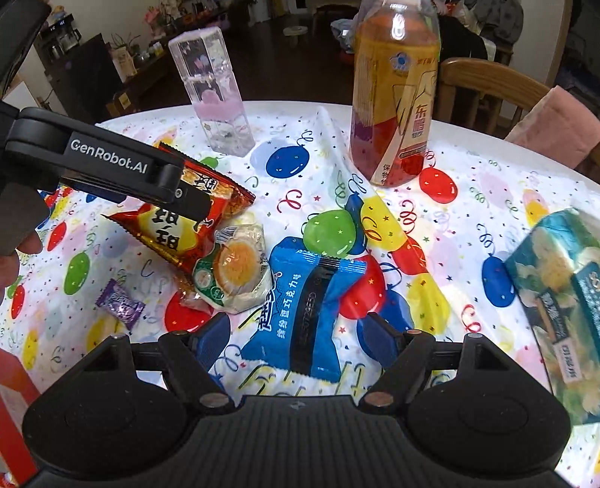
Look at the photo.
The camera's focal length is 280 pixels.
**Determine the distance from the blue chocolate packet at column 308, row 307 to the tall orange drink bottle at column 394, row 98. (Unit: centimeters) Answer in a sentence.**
Between the blue chocolate packet at column 308, row 307 and the tall orange drink bottle at column 394, row 98, the distance is 15.8 centimeters.

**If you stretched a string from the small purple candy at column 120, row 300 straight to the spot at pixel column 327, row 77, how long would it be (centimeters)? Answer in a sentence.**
Taking depth into account, the small purple candy at column 120, row 300 and the spot at pixel column 327, row 77 are 210.3 centimeters apart.

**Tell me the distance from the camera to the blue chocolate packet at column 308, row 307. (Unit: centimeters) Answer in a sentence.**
Judging by eye, the blue chocolate packet at column 308, row 307 is 16.8 centimeters from the camera.

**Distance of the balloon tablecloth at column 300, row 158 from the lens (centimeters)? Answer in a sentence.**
In this image, the depth of the balloon tablecloth at column 300, row 158 is roughly 28.5 centimeters.

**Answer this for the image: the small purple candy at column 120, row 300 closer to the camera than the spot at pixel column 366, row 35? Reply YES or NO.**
NO

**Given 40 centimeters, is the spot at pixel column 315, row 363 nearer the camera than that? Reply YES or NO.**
YES

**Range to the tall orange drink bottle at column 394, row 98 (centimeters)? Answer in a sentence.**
From where the picture was taken, the tall orange drink bottle at column 394, row 98 is about 17.3 centimeters away.

